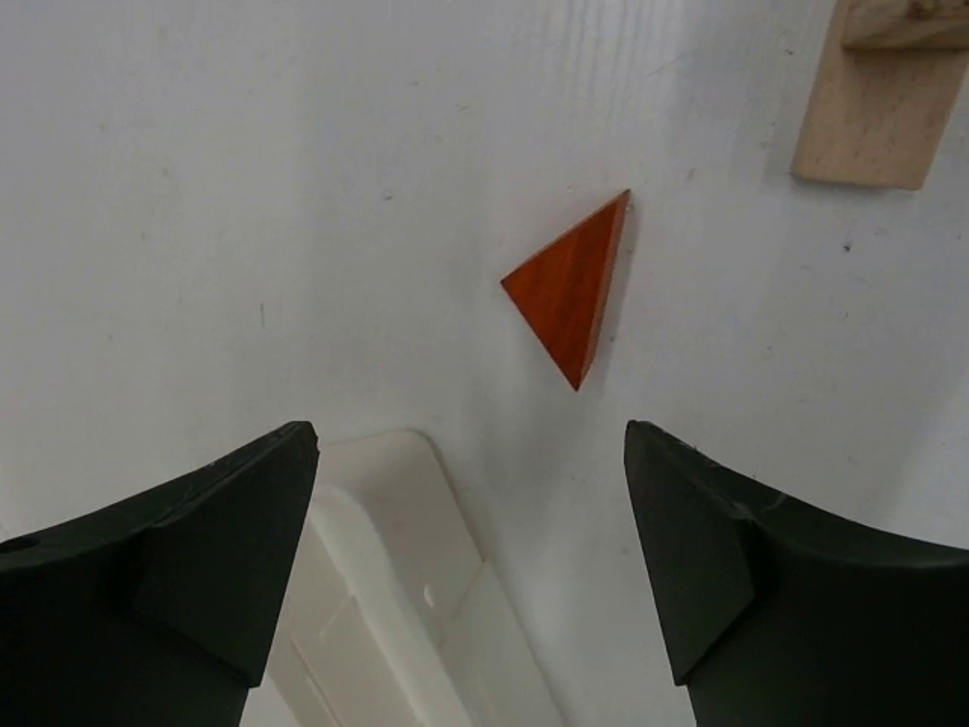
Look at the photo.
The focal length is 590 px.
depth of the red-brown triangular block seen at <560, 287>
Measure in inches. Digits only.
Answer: 6.7
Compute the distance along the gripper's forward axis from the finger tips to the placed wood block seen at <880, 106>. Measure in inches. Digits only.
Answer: 2.2
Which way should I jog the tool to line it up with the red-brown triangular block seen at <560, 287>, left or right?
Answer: right
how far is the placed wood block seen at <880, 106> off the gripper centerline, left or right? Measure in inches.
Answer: 4.0 to the right
